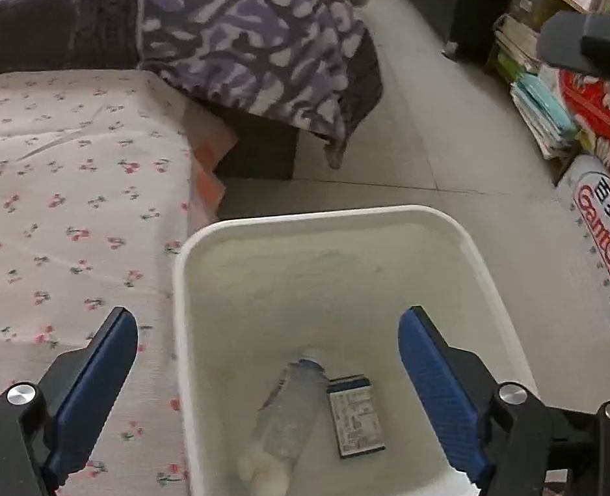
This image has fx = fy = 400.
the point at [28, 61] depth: 15.5 inches
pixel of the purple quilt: [114, 6]
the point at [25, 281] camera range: 9.0 inches
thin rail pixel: Thin rail not visible
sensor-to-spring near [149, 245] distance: No spring in view
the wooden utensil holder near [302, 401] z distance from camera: Not in view
